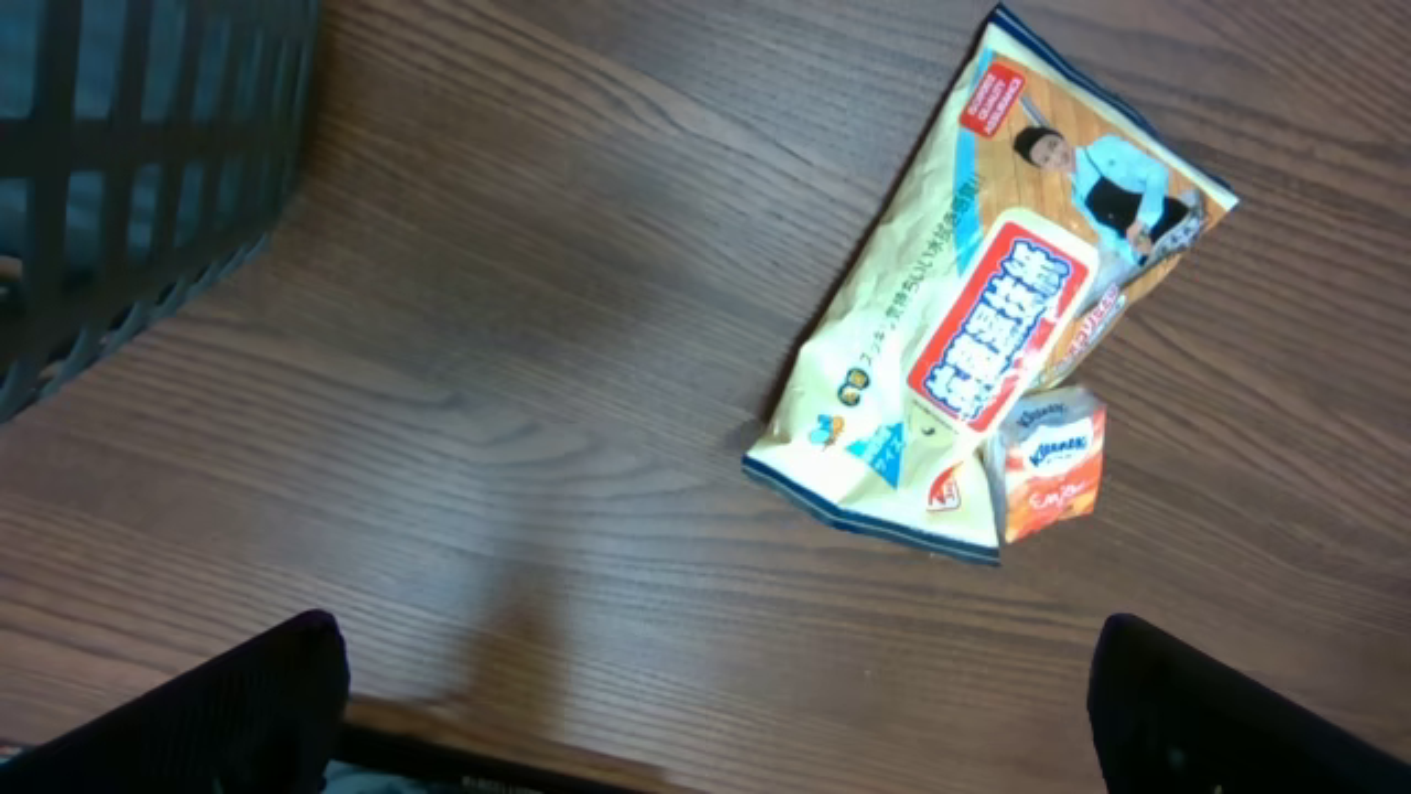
How broad is the small packet @ x=1046, y=444 (millimetres)?
Answer: 52 millimeters
what is distance of the foil snack pouch @ x=1046, y=217 to the camera
(in millimetres)
Answer: 322 millimeters
I want to know how far the small packet @ x=1046, y=444 is from the camera. (in millimetres)
Answer: 343 millimeters
